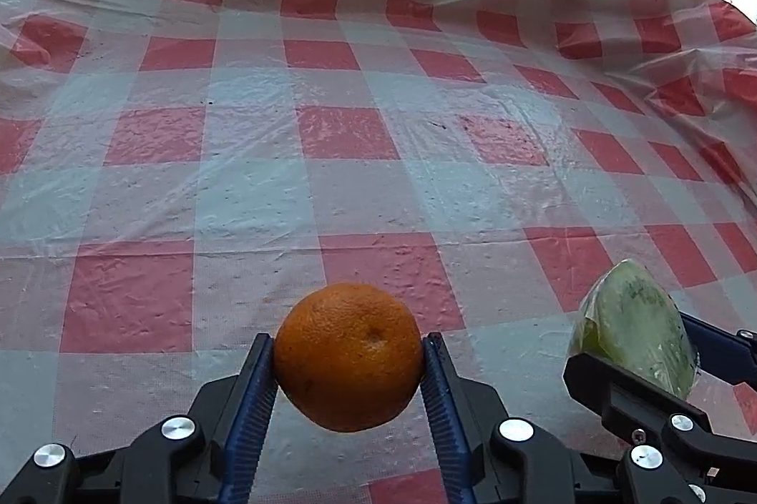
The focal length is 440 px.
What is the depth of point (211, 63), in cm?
29.9
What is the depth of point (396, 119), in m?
0.282
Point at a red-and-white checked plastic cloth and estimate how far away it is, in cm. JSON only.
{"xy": [84, 119], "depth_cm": 23.5}
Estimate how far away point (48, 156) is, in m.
0.208
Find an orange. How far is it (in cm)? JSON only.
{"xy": [347, 349], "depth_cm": 10.4}
